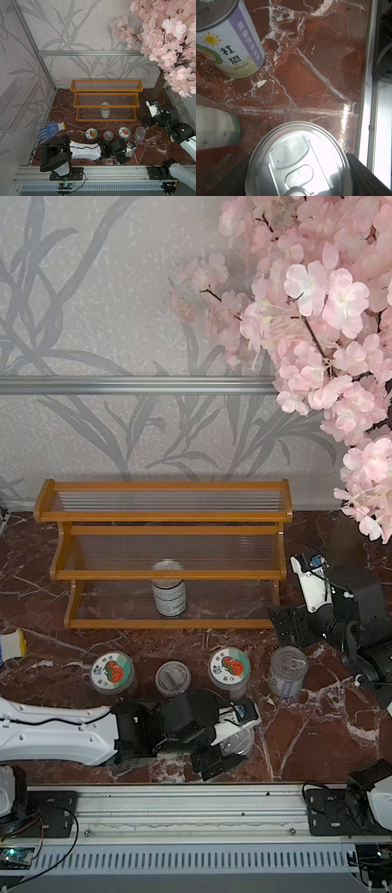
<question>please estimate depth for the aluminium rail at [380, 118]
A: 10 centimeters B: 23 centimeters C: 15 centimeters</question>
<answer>C: 15 centimeters</answer>
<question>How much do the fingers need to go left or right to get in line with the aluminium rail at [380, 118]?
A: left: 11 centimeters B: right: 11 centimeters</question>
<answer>B: right: 11 centimeters</answer>
